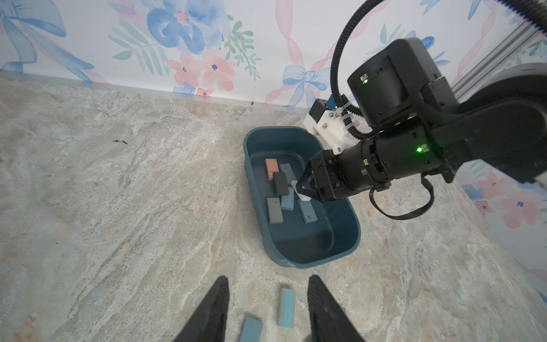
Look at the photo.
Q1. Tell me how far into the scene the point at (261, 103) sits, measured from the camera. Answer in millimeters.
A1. About 539 millimeters

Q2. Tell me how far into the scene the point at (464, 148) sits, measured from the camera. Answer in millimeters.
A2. About 144 millimeters

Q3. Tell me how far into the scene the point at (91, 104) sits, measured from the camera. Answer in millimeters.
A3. About 370 millimeters

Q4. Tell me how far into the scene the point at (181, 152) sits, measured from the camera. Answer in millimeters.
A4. About 368 millimeters

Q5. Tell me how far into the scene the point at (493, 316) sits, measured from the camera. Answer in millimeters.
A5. About 372 millimeters

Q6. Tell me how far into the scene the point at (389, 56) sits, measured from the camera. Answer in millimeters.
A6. About 161 millimeters

